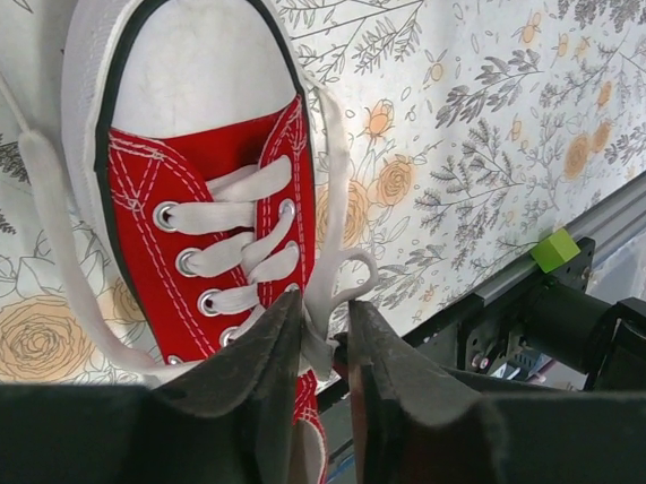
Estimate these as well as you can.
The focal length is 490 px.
Query: Is my end effector aligned on the sneaker inside 0.027 meters? Answer yes or no.
Result: No
Query: What depth would a depth sensor at the camera report for the sneaker?
Result: 0.143 meters
